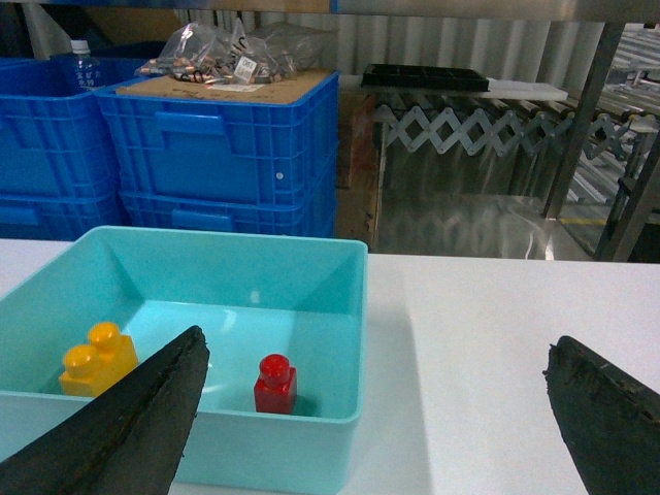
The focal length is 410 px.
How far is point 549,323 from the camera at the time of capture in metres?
0.511

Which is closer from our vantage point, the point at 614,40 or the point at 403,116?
the point at 614,40

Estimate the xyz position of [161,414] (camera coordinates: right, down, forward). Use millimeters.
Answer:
(-33, 29, 78)

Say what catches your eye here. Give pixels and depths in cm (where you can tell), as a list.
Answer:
- blue box (207,234)
- red block (276,383): 34.7 cm
- shelf (585,109): 117.0 cm

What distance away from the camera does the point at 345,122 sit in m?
0.991

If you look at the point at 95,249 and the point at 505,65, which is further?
the point at 505,65

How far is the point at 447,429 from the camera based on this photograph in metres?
0.375

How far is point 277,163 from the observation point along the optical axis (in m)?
0.625

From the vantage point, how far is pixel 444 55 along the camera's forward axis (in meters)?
1.902

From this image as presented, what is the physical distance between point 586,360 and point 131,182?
0.725m

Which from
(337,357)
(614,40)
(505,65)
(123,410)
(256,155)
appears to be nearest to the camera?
(123,410)

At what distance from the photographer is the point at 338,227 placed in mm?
1108

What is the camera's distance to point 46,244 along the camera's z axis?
2.081 feet

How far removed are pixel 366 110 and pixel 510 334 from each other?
809mm

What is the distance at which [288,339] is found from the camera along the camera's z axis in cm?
46.3

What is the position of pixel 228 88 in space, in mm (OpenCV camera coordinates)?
(-194, -306, 745)

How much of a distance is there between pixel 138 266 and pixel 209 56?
1.600ft

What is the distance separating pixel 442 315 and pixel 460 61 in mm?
1787
